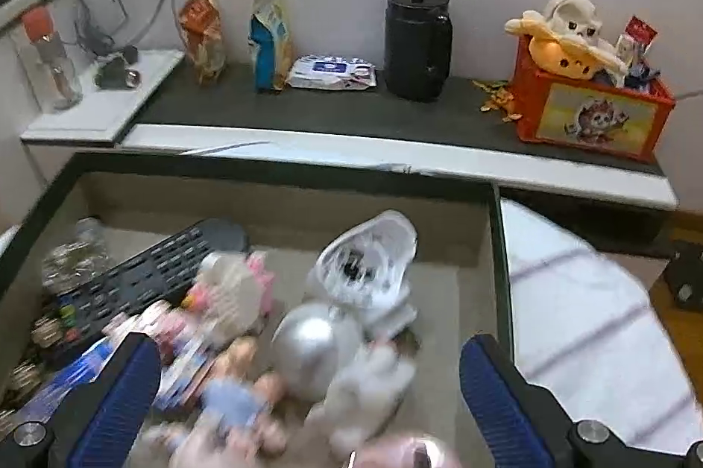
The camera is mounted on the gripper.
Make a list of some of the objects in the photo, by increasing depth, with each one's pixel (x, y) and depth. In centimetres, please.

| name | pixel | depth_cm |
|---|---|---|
| white plush toy | [363, 395] | 17.3 |
| silver metal ball | [313, 340] | 19.8 |
| black remote control | [166, 270] | 26.3 |
| clear glass jar | [78, 261] | 29.2 |
| red toy box | [587, 115] | 76.6 |

